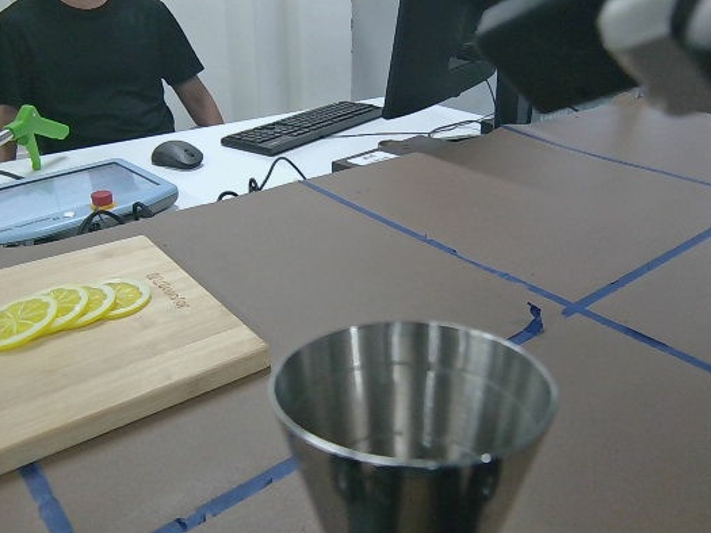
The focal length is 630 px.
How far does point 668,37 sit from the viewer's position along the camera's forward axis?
0.117 m

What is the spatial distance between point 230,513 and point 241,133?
1093 mm

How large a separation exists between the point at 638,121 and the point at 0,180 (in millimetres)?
1093

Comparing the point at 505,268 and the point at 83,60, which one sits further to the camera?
the point at 83,60

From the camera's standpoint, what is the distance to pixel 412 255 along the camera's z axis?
1.994ft

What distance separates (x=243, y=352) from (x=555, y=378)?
21.5 centimetres

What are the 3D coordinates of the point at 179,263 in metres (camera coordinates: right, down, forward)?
(-0.165, -0.003, 0.588)

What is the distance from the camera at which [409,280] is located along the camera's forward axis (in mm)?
560

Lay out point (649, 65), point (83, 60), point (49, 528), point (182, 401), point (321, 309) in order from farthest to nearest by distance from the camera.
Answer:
point (83, 60) > point (321, 309) > point (182, 401) > point (49, 528) > point (649, 65)

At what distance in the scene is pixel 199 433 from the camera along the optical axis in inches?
15.05

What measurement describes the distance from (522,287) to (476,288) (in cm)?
4.1

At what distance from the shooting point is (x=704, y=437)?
0.384 m

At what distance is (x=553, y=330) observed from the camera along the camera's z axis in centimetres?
48.9

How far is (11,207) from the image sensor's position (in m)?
0.913

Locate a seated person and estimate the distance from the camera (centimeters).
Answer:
[85, 45], 159.2 centimeters

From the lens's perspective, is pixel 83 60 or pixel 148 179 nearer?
pixel 148 179

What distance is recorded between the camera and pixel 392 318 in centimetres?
50.3

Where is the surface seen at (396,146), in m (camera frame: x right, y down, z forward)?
(0.070, -0.207, 1.080)
